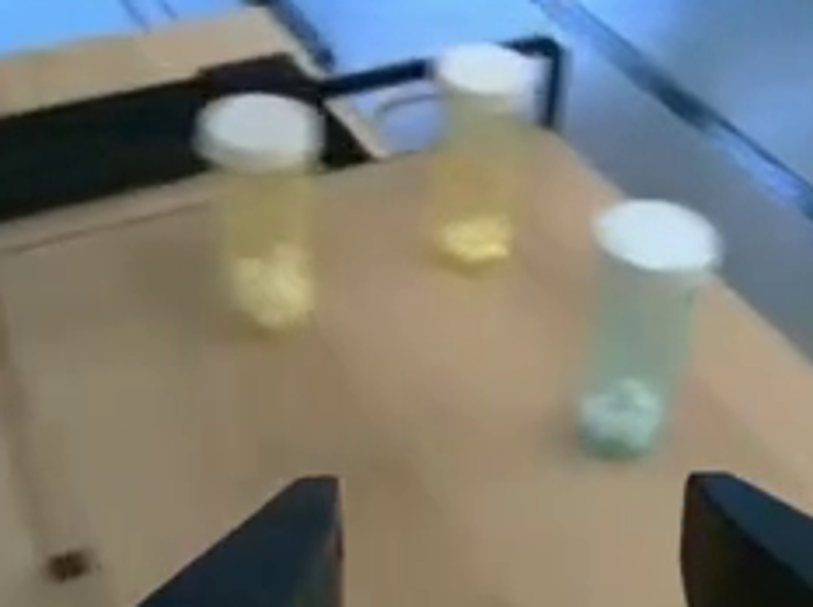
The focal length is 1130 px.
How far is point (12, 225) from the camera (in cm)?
58.8
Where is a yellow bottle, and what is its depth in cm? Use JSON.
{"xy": [256, 130], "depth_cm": 28.0}
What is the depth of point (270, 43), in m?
0.74
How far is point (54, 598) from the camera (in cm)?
41.7
